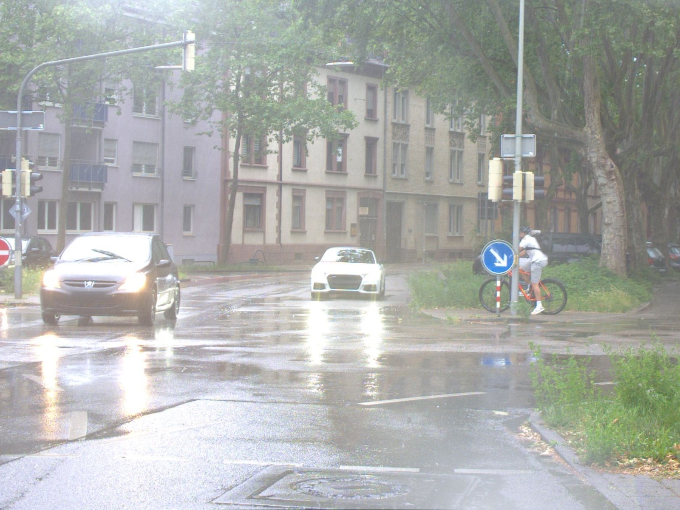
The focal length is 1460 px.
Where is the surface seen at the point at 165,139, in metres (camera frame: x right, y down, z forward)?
(-8.17, -5.39, 68.24)

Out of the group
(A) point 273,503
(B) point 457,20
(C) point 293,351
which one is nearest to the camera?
(A) point 273,503

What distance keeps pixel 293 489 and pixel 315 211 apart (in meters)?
71.2

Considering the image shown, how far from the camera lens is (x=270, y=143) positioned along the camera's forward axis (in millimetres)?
75999

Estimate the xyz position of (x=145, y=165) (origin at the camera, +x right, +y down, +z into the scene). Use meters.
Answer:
(-8.93, -4.07, 66.96)

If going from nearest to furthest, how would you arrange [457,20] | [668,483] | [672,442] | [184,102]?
[668,483]
[672,442]
[457,20]
[184,102]

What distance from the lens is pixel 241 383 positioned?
13.8 meters

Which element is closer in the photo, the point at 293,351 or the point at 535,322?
the point at 293,351

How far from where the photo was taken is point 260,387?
522 inches

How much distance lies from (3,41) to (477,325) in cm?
2983

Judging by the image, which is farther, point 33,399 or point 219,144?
point 219,144

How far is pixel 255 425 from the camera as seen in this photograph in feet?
35.8

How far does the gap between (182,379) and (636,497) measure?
636 cm

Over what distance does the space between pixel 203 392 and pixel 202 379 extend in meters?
1.21

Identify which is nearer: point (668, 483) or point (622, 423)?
point (668, 483)

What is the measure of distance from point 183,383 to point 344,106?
180 ft

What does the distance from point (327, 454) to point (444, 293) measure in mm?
23390

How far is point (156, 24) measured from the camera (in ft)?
222

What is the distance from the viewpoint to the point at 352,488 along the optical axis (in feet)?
27.9

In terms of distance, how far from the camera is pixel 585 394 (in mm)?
10790

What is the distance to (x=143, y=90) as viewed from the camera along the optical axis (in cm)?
5603

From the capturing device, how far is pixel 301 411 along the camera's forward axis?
39.3 ft

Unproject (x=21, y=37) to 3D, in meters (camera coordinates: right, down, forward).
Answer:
(-11.73, -7.97, 53.57)
